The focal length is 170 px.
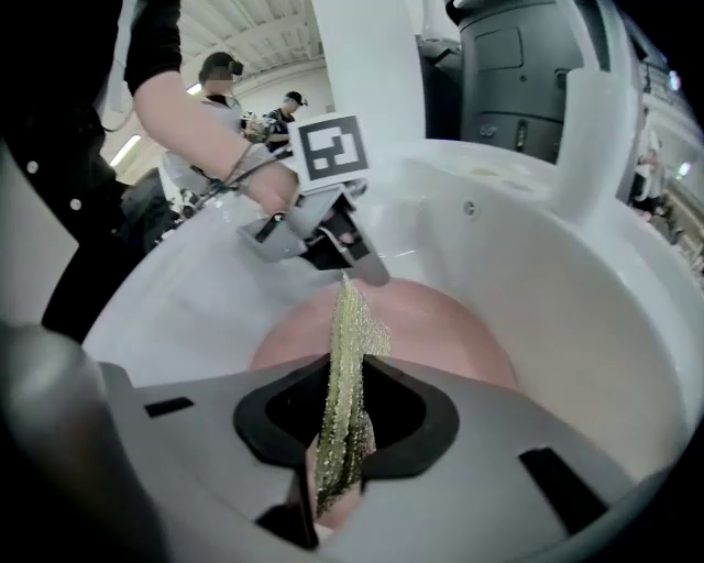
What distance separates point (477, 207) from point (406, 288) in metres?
0.13

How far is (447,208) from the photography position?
0.20 meters

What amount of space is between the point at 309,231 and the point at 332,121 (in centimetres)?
9.7

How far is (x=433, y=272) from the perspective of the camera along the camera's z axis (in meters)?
0.24

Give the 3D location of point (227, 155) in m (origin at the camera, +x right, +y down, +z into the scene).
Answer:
(-0.142, -0.135, 0.135)

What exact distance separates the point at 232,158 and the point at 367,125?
404 millimetres

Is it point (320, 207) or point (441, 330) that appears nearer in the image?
point (320, 207)

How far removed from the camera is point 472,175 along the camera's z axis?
0.16m

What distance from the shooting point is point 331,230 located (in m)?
0.16

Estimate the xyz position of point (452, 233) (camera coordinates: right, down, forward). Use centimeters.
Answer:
(13.4, -5.5, 19.9)

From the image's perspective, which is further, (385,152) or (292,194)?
(385,152)

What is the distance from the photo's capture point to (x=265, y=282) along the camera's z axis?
0.715 feet

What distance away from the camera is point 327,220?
0.16m

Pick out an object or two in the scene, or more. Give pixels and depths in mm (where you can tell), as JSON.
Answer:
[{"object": "plate", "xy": [447, 324], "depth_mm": 178}, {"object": "scrubber", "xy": [350, 337]}]

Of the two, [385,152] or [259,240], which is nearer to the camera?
[259,240]

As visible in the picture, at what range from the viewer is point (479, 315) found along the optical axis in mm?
160

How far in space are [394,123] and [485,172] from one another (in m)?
0.37

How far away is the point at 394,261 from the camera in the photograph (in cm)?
28.5
